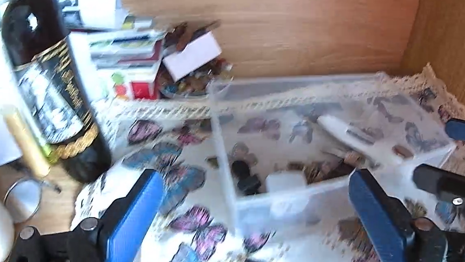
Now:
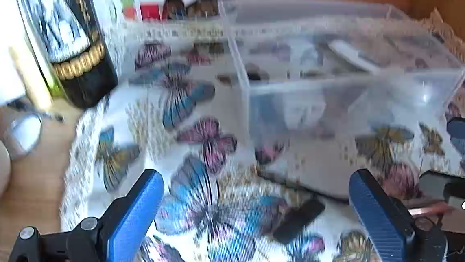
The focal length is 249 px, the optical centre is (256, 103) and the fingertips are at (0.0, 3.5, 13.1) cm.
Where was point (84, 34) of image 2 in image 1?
[77, 120]
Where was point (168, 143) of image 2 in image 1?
[162, 227]
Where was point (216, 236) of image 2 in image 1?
out of view
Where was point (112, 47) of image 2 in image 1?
[104, 123]
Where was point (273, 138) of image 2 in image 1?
[260, 226]
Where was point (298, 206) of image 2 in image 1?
out of view
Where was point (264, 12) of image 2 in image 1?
[254, 89]
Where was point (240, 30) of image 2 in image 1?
[230, 107]
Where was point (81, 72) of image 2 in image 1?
[75, 153]
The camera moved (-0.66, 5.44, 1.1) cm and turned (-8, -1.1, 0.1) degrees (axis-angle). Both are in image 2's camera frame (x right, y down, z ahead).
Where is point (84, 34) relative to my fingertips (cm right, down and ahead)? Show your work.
Match in image 1: (77, 120)
Lens distortion: too large to triangulate
Depth ≈ 18.9 cm
Right of the camera ≈ -16.3 cm
Down from the camera ≈ -6.5 cm
Offset = (right, down, depth) - fingertips = (-16.3, -6.5, 18.9) - (0.0, 3.5, 13.1) = (-16.3, -10.0, 5.8) cm
If I closed now, would that point be between the fingertips? no
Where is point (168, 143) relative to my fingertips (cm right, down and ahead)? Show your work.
Match in image 1: (162, 227)
Lens distortion: too large to triangulate
Depth ≈ 20.3 cm
Right of the camera ≈ -7.6 cm
Down from the camera ≈ 3.5 cm
Offset = (right, down, depth) - fingertips = (-7.6, 3.5, 20.3) - (0.0, 3.5, 13.1) = (-7.6, 0.0, 7.2) cm
If I closed now, would that point be between the fingertips? no
